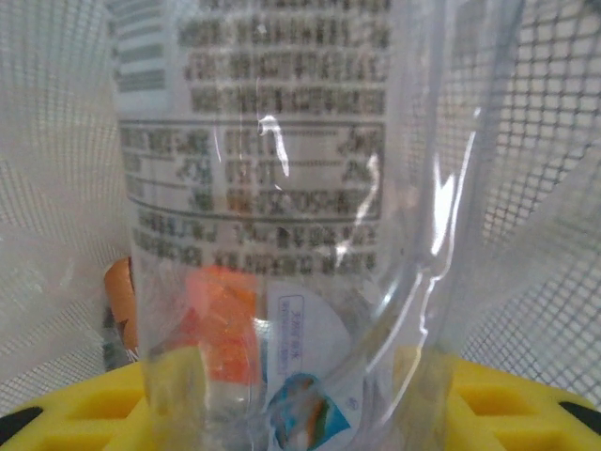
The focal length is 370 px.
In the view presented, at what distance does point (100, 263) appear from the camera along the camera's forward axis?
249 mm

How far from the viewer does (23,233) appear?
0.18 m

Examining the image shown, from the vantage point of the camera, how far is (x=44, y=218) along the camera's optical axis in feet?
0.60

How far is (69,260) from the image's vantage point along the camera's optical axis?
0.22 metres

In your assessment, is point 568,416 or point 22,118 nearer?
point 568,416

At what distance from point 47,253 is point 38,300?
3.0 cm

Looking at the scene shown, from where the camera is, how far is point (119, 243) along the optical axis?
0.833 feet

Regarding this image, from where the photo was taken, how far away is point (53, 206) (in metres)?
0.18

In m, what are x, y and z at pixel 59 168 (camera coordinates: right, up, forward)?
(-0.107, 0.026, 0.166)

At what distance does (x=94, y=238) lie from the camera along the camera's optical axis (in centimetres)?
22.6

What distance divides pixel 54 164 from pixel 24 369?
13.0 cm

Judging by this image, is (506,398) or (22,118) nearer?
(506,398)

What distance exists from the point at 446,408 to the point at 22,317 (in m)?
0.22

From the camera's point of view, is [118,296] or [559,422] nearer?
[559,422]

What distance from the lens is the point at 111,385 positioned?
0.07m

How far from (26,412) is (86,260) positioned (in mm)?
193

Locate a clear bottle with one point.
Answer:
(281,188)

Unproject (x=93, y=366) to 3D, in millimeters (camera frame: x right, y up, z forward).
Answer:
(-150, -104, 272)
